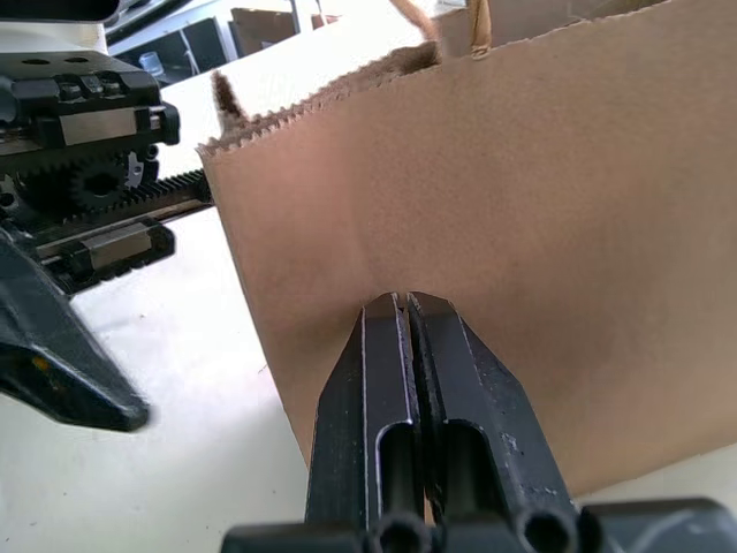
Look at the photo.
### Under 200 millimetres from the camera, the spot at pixel (499, 88)?
yes

### Which has the lower depth value, the spot at pixel (129, 84) or the spot at pixel (432, 463)?
spot at pixel (432, 463)

### How much distance lies between the spot at pixel (499, 88) and the spot at pixel (630, 97), point to point (millimeters)? Just the number.
25

### What's the camera depth reading for the spot at pixel (630, 97) (millimeters)? Just the number.
85

### What is the direct line distance between the spot at pixel (378, 370) and the spot at pixel (575, 103) (millimeters)? Just the number.
62

